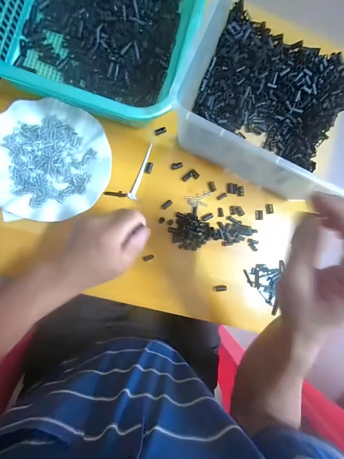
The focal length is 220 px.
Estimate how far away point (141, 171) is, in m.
0.38
